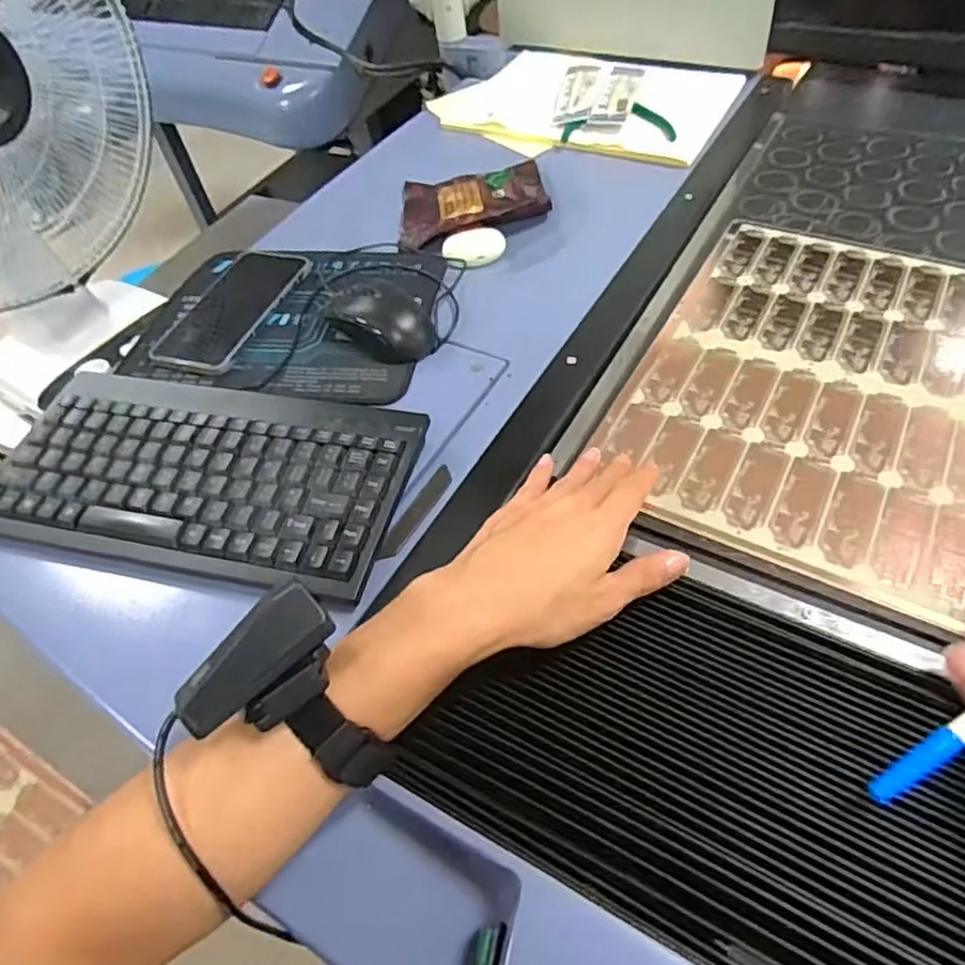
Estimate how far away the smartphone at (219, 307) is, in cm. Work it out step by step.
Opposite edges: (289, 255), (180, 368)
True size across the view: about 14.2 cm
Size in pixels = sqrt((289 - 180)^2 + (368 - 255)^2) = 157 px
Focal length: about 650 px
Distance = focal length * true size / size in pixels = 650 * 14.2 / 157 = 58.8 cm
